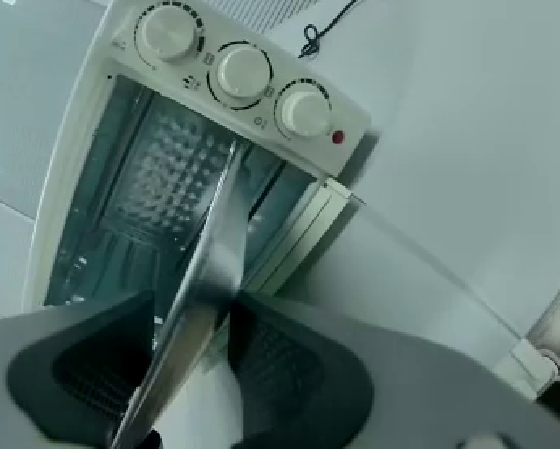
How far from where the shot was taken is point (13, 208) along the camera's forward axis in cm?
73.2

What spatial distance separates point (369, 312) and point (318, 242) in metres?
0.074

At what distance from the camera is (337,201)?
9.16 inches

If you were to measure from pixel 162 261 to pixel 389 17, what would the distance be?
565mm

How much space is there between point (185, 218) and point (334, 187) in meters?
0.343

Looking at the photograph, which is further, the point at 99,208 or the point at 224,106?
the point at 99,208

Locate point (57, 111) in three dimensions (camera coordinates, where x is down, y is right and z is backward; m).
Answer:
(-0.430, -0.856, -0.619)

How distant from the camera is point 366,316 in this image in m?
0.201

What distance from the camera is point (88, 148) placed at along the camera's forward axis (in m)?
0.155

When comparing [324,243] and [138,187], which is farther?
[138,187]

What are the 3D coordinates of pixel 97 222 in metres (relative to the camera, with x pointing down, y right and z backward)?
(0.010, -0.343, -0.385)

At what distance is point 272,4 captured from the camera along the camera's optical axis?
723 millimetres

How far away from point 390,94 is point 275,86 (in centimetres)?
14.4

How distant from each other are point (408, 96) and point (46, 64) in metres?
1.134

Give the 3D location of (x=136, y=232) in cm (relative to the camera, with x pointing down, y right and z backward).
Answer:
(2.7, -29.2, -45.1)

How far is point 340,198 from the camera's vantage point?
23.1 cm

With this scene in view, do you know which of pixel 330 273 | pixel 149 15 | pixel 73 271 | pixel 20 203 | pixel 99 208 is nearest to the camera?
pixel 149 15

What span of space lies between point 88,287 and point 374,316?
361 millimetres

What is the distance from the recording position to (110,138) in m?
0.204

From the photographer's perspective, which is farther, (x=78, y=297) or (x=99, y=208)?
(x=99, y=208)

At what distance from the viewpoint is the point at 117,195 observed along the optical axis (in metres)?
0.394

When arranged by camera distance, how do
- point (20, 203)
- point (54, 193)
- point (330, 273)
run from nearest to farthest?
point (54, 193)
point (330, 273)
point (20, 203)

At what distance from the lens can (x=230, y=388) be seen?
27.9cm
